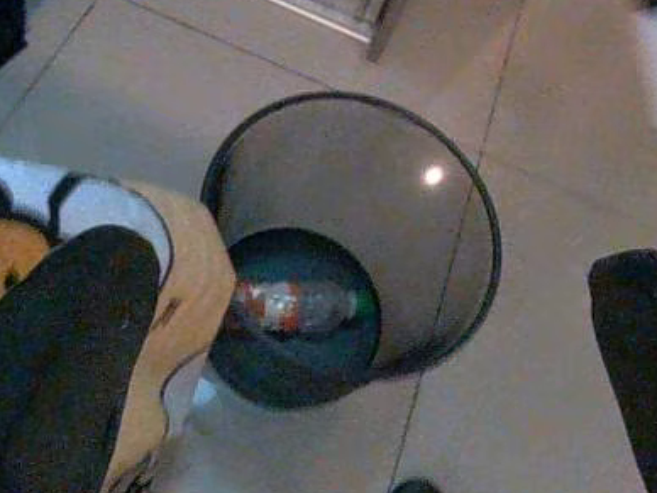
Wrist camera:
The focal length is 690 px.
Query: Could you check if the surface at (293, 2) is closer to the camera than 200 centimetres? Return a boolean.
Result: true
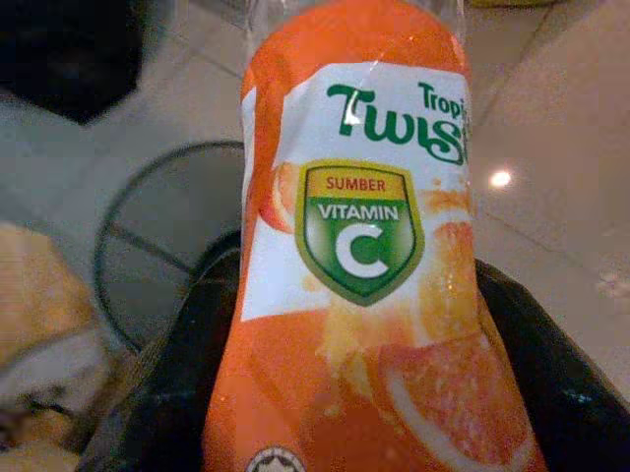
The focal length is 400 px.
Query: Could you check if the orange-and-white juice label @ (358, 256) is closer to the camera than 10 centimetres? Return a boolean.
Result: true
